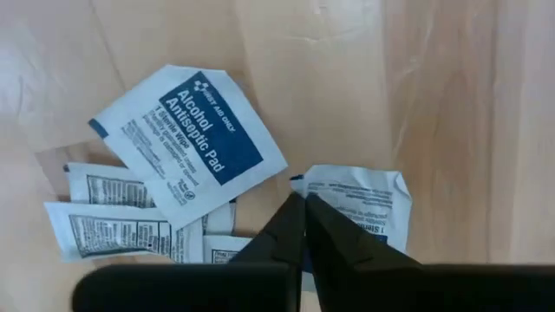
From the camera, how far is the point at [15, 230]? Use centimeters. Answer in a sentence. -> The point at [15, 230] appears at a camera distance of 9.5 centimeters.
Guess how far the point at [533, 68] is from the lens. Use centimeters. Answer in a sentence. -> The distance between the lens and the point at [533, 68] is 7.5 centimeters.
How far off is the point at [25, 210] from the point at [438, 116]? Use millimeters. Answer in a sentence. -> The straight-line distance between the point at [438, 116] and the point at [25, 210] is 132 millimeters.
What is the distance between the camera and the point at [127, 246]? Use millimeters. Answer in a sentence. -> The camera sees the point at [127, 246] at a depth of 94 millimeters.
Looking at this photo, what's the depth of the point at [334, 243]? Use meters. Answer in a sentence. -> The distance from the camera to the point at [334, 243] is 0.068 meters.
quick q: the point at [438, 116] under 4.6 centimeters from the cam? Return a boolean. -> false
